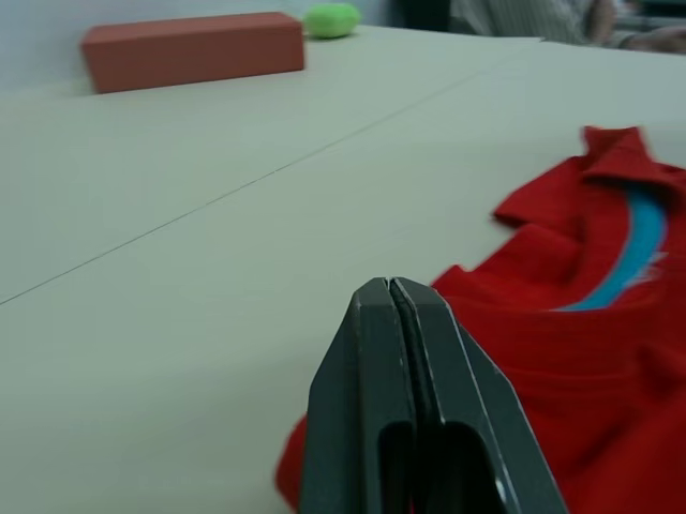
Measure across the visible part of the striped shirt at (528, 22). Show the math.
Physical size: about 25.6 cm
Endpoints: (457, 22), (585, 22)
Apparent size = 585 - 457 = 128 px
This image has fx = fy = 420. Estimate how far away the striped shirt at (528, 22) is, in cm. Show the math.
Depth = focal length * physical size / apparent size = 420 * 25.6 / 128 = 84.0 cm
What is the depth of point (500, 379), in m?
0.065
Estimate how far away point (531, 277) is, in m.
0.183
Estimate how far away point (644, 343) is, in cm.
14.0
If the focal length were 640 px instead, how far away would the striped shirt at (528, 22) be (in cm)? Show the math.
Depth = focal length * physical size / apparent size = 640 * 25.6 / 128 = 128.0 cm
